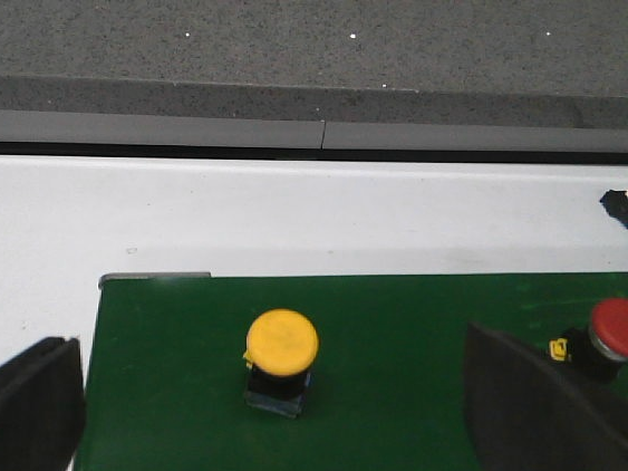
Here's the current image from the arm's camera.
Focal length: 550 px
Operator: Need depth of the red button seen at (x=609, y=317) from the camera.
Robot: I'd estimate 12.8 inches.
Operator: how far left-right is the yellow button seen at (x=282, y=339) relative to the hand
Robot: My estimate is 0.3 inches to the right.
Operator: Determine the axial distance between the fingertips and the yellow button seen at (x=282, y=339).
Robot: Roughly 6.8 inches ahead of the tips.
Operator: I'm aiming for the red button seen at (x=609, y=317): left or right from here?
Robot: I'd say right.
